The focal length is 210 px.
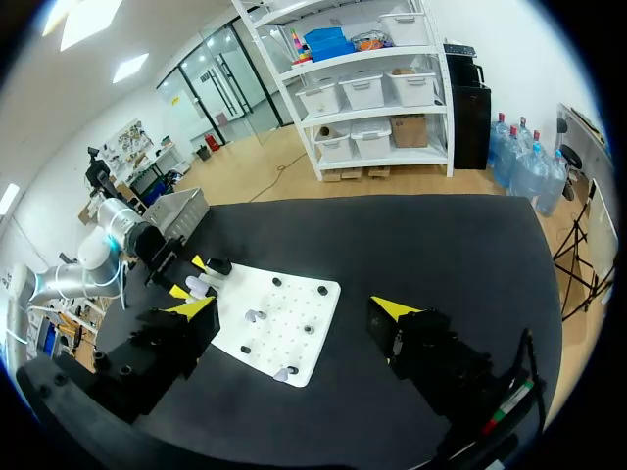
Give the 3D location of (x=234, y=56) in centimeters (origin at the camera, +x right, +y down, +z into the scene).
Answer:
(-110.7, -287.8, 242.8)

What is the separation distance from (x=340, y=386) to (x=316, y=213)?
1.022 feet

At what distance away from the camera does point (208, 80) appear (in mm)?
3028

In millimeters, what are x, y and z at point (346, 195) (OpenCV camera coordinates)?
(357, -262, 1599)

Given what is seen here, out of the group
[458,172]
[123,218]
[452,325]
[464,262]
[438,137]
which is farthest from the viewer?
[438,137]

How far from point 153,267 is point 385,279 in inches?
16.35

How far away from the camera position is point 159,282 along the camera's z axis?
331mm

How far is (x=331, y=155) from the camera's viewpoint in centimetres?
164.0

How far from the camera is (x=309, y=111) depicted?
1377mm

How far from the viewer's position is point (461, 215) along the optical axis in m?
0.277

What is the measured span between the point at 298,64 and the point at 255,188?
141.2 centimetres

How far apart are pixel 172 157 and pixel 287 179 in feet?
11.531

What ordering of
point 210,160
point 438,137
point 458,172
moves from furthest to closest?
point 210,160, point 438,137, point 458,172

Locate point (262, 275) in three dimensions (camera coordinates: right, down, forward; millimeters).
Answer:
(-68, 82, 351)

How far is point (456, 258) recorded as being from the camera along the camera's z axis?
0.238 meters

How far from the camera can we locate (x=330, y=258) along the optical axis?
0.331 m

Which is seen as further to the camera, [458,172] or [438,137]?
[438,137]

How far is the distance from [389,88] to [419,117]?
31.0 cm

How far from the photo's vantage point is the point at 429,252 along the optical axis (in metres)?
0.265

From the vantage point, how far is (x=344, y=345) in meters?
0.229

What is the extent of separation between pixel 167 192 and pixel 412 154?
4.008 m

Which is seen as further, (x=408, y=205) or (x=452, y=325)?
(x=408, y=205)

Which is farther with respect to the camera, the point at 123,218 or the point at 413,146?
the point at 413,146
